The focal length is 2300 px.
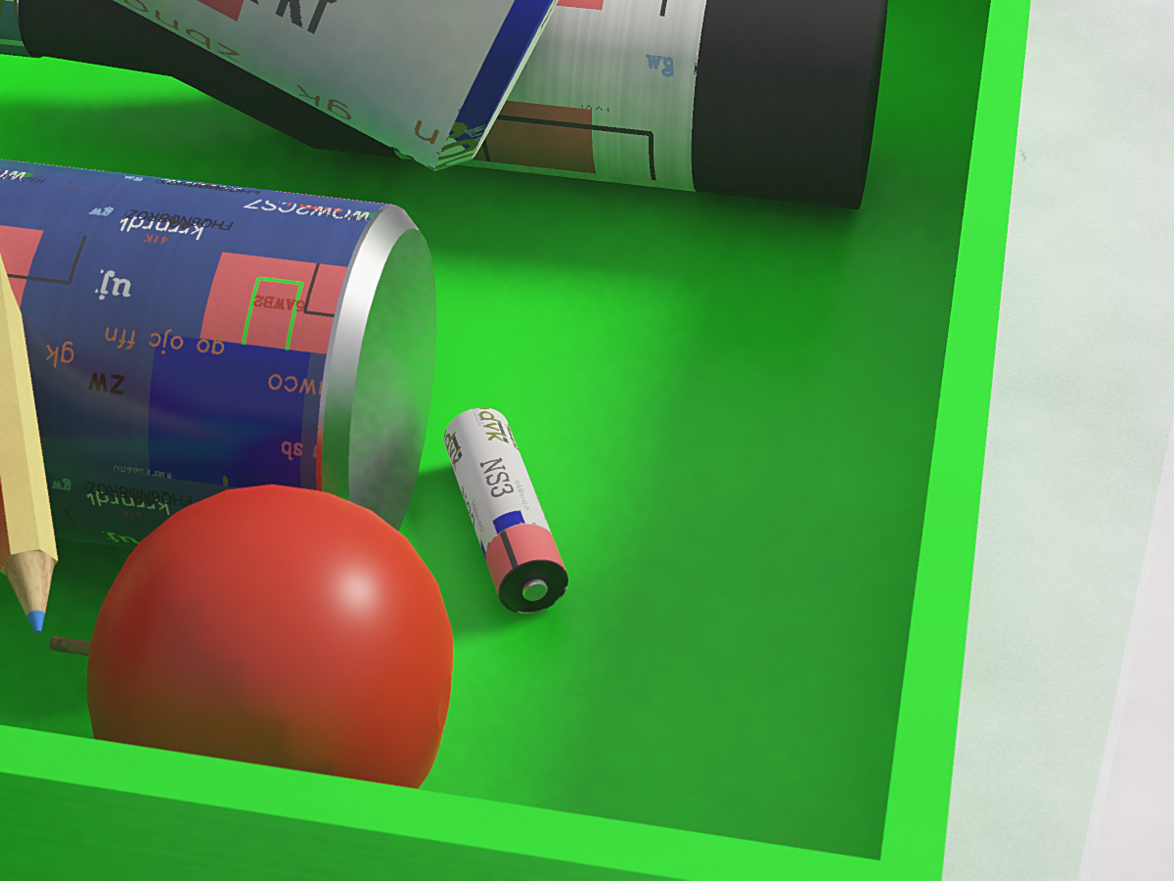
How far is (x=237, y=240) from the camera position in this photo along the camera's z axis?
430 millimetres

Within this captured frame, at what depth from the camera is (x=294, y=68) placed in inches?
18.72

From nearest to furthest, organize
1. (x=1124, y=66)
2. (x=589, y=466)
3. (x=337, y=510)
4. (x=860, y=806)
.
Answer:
1. (x=337, y=510)
2. (x=860, y=806)
3. (x=589, y=466)
4. (x=1124, y=66)

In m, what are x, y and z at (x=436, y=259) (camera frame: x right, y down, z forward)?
(-0.036, -0.043, 0.553)

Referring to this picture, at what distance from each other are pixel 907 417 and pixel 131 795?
233 mm

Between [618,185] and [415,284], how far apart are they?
0.435ft

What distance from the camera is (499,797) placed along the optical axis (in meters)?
0.421

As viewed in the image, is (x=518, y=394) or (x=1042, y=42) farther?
(x=1042, y=42)

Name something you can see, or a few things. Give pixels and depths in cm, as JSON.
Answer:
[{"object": "battery", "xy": [505, 511], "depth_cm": 46.1}]

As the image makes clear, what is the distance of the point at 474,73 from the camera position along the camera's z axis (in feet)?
1.511

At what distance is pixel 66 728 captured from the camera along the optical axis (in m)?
0.434

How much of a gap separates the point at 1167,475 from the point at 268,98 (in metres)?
0.232

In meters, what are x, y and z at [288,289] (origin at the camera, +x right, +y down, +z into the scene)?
(-0.055, -0.028, 0.422)

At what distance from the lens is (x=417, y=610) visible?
1.261 feet

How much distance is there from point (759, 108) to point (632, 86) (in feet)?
0.099

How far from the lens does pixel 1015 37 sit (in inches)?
19.40

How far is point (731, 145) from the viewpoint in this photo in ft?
1.776

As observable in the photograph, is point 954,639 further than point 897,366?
No
